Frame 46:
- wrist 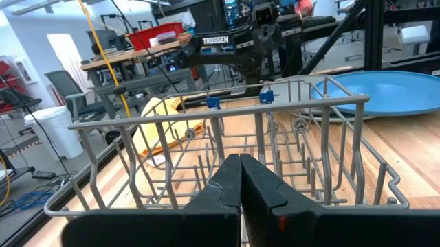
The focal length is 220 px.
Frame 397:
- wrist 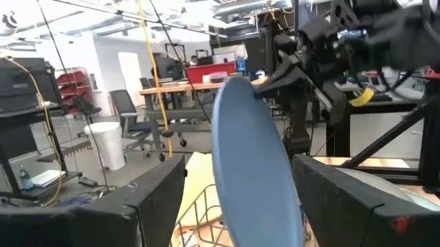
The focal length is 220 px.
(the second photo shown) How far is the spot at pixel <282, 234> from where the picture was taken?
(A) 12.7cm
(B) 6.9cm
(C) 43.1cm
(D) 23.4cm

(D) 23.4cm

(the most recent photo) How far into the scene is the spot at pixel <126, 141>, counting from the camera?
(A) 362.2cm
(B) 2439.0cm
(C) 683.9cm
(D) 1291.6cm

(A) 362.2cm

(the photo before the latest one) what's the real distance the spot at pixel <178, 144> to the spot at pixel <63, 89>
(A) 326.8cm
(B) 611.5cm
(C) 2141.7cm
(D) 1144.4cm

(A) 326.8cm

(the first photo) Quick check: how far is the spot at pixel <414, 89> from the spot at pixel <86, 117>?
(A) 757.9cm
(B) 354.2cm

(B) 354.2cm

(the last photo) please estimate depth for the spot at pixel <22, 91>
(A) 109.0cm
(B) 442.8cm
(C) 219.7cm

(C) 219.7cm

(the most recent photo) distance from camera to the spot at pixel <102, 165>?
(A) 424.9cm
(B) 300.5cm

(B) 300.5cm

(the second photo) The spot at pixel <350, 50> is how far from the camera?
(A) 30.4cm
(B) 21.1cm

(A) 30.4cm

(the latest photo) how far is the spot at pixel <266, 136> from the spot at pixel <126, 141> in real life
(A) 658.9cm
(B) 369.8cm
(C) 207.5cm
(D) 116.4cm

(B) 369.8cm

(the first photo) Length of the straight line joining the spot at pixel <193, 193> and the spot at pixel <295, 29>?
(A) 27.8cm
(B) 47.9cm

(B) 47.9cm

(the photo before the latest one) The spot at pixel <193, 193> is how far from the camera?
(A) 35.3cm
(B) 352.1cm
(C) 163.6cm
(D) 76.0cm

(A) 35.3cm

